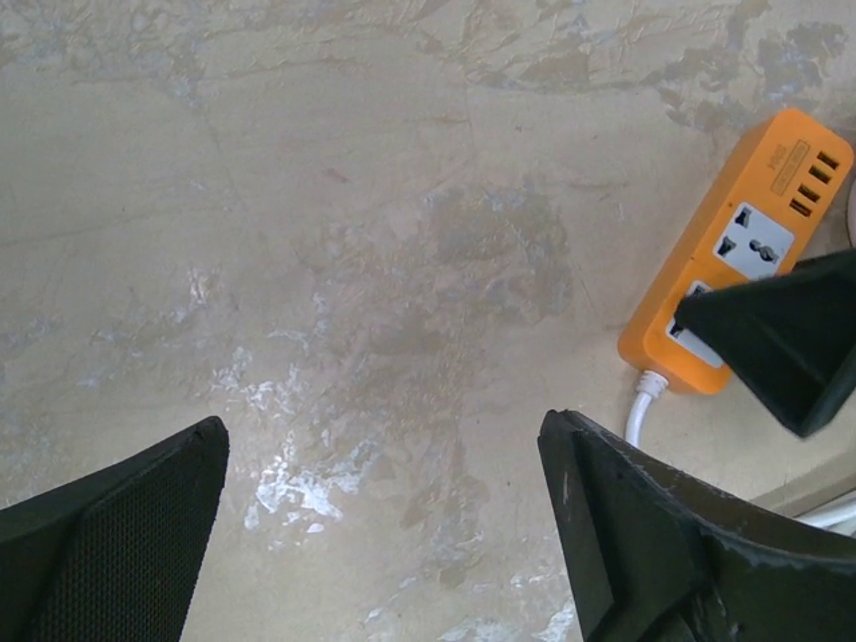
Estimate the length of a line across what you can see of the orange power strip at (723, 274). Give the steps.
Real size ≈ 16.0 cm
Edges: (663, 376), (815, 122)
Size in the image = sqrt((815 - 663)^2 + (376 - 122)^2) = 296 px
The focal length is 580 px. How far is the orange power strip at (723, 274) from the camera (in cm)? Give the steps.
Distance = focal length * real size / size in the image = 580 * 16.0 / 296 = 31.4 cm
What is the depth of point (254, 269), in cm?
30.3
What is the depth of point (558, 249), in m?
0.317
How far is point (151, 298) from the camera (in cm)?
29.7
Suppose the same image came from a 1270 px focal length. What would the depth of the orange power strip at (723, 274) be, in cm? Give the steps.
Distance = focal length * real size / size in the image = 1270 * 16.0 / 296 = 68.6 cm
